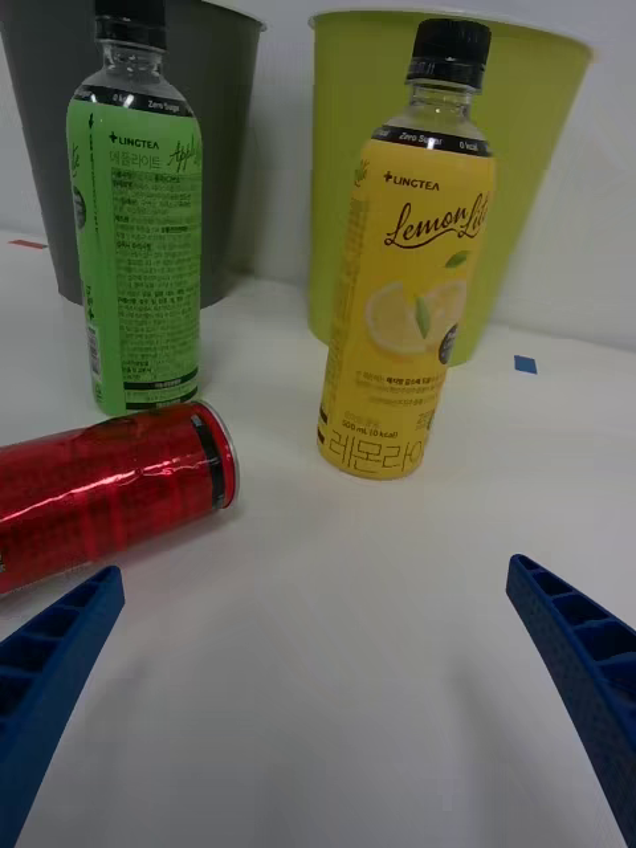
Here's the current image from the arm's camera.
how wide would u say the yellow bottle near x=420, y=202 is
5.9 centimeters.
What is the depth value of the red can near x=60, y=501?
17.9 centimeters.
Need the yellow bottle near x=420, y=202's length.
20.3 centimeters.
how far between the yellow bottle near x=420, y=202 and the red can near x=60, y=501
17.9 centimeters.
